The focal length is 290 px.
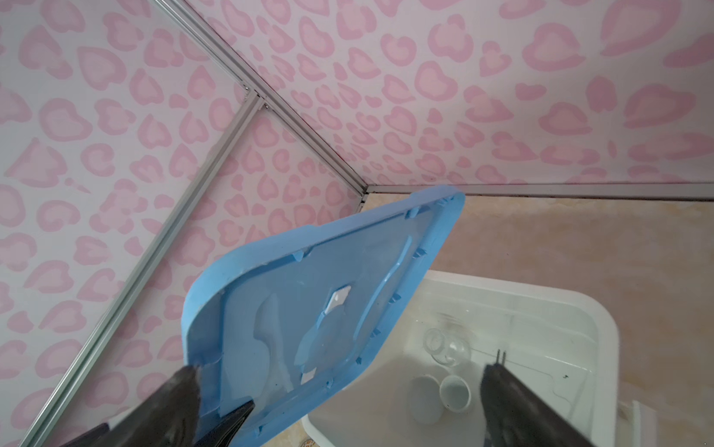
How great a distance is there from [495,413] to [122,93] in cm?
73.5

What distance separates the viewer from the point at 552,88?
39.5 cm

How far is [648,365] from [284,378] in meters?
0.40

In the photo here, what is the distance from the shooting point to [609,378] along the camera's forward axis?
23.8cm

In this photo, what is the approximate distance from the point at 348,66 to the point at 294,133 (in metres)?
0.29

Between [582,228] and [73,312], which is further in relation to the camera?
[73,312]

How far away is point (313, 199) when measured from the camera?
0.84 m

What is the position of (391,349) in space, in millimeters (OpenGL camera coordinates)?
(60, -211, -531)

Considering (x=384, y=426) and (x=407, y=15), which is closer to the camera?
(x=407, y=15)

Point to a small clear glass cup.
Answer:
[443, 344]

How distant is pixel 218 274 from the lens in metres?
0.14

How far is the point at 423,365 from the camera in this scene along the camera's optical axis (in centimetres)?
51.3

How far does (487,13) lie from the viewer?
1.157 ft

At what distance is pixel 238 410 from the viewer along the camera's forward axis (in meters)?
0.26

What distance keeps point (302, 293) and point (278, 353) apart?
0.07m

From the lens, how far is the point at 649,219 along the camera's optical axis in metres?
0.42

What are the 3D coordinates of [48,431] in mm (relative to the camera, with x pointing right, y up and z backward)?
(-558, -350, -495)

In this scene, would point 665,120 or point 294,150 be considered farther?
point 294,150
